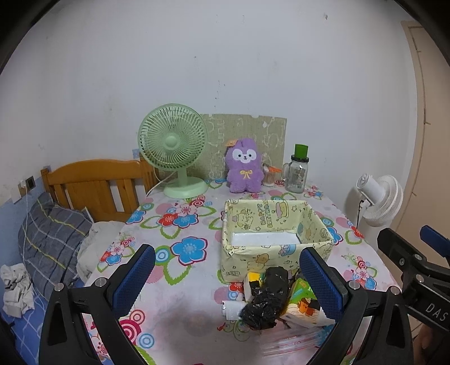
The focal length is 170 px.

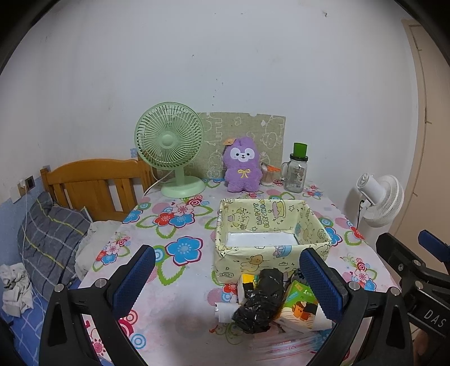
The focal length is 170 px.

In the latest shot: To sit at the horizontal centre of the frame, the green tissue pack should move left.
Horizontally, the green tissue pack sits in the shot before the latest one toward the right.
